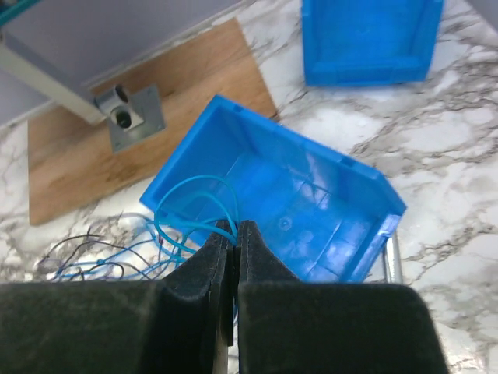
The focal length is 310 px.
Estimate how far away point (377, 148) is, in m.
0.399
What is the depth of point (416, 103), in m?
0.405
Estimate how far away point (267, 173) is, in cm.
42.5
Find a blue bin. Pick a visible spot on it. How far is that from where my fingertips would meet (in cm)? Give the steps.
Where the fingertips would meet: pixel (238, 229), depth ~ 14.9 cm
Blue bin: pixel (325, 210), depth ~ 38.8 cm
Forward = object depth - fingertip depth = 38.8 - 14.9 = 23.9 cm
Right of the fingertips ~ 10.1 cm
Down from the fingertips ~ 0.8 cm
Total distance = sqrt(forward**2 + right**2 + down**2) = sqrt(23.9**2 + 10.1**2 + 0.8**2) = 26.0 cm
